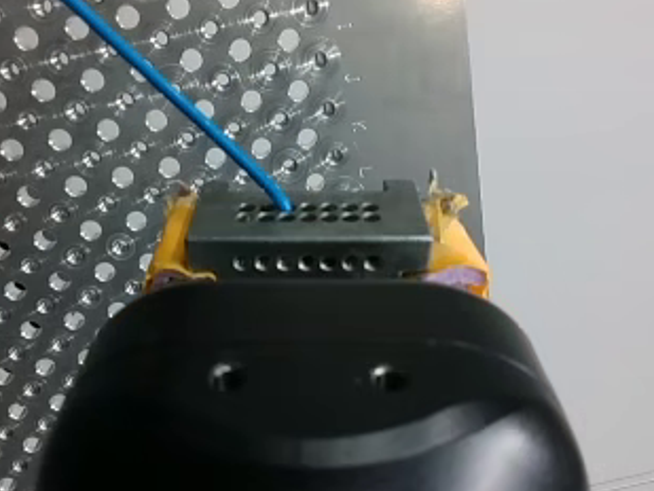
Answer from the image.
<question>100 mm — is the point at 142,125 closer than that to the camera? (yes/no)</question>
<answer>No.</answer>
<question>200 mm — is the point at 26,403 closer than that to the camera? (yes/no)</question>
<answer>No.</answer>
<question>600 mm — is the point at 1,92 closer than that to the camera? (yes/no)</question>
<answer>Yes.</answer>
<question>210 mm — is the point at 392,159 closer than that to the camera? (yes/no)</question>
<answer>No.</answer>
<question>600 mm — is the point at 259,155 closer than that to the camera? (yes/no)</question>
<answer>Yes.</answer>
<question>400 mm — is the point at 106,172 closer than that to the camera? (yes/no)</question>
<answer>Yes.</answer>
